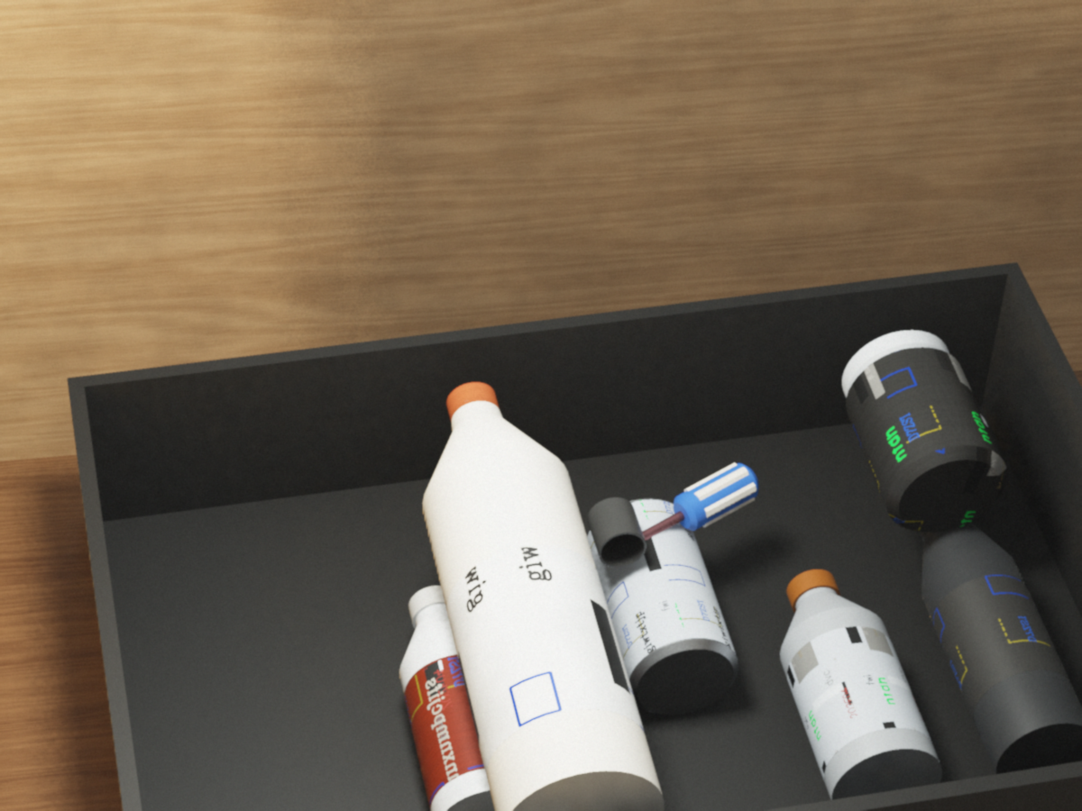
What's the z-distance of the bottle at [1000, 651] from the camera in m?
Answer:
1.57 metres
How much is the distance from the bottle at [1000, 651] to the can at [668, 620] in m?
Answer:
0.19 metres
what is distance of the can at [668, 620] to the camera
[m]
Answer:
1.57 metres
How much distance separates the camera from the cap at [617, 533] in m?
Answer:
1.57 metres
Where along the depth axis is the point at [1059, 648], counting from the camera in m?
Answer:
1.65 metres
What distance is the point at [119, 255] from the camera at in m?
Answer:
2.06 metres
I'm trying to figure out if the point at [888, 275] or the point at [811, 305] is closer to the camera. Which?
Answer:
the point at [811, 305]
